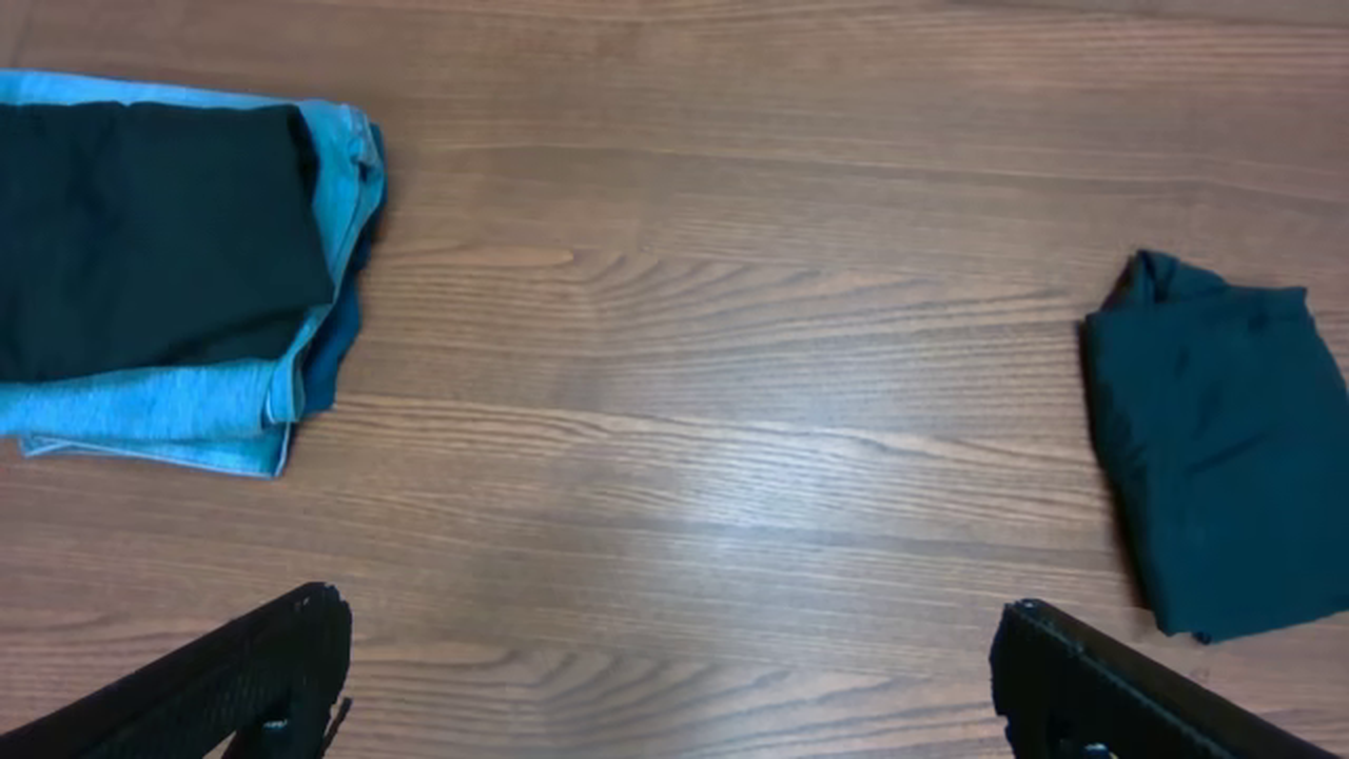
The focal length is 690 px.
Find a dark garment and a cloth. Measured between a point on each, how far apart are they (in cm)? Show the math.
Dark garment: pixel (165, 273), depth ~ 39.7 cm
Cloth: pixel (203, 418), depth ~ 42.2 cm
Gap across the image ~ 8.7 cm
Depth gap = 42.2 - 39.7 = 2.5 cm
Total distance = sqrt(gap across the image**2 + depth gap**2) = sqrt(8.7**2 + 2.5**2) = 9.1 cm
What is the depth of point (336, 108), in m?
0.45
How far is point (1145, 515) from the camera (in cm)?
45.2
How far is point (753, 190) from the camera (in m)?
0.53
